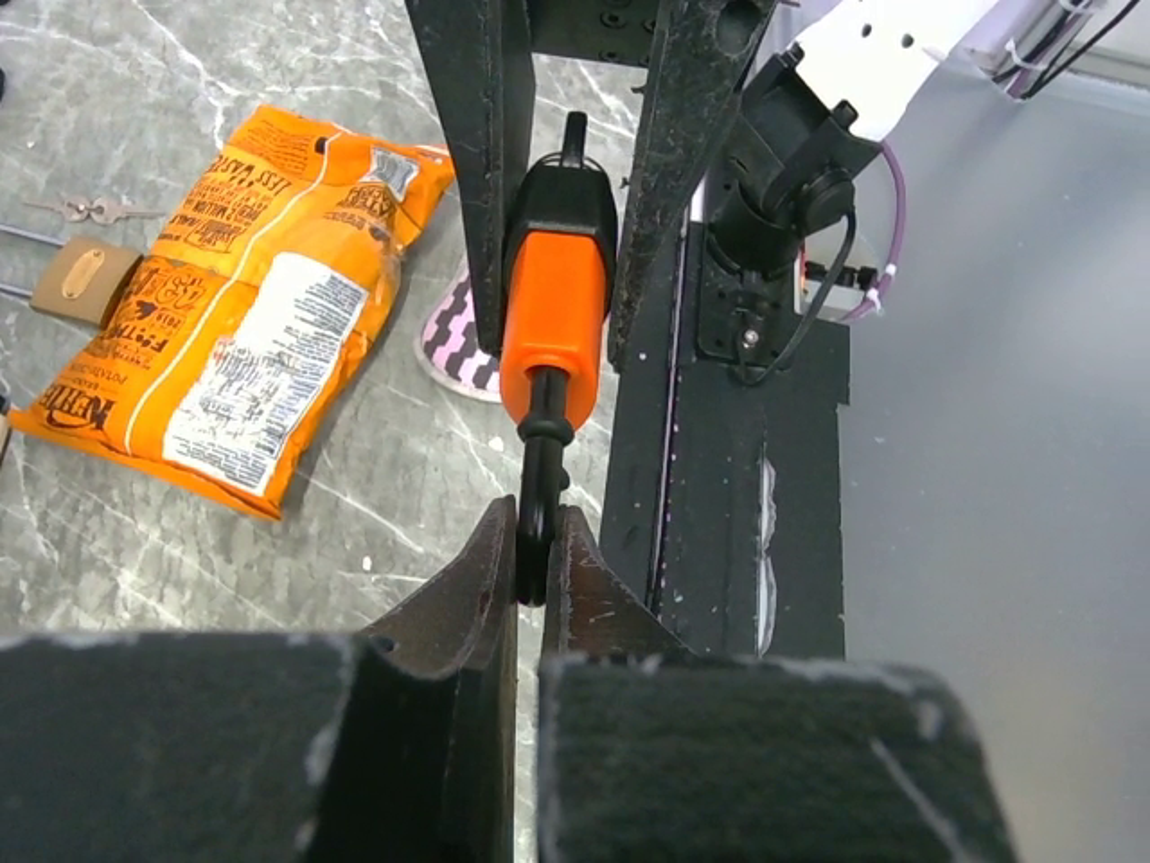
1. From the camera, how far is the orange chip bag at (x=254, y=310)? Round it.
42 cm.
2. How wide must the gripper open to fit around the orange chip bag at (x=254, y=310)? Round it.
15 cm
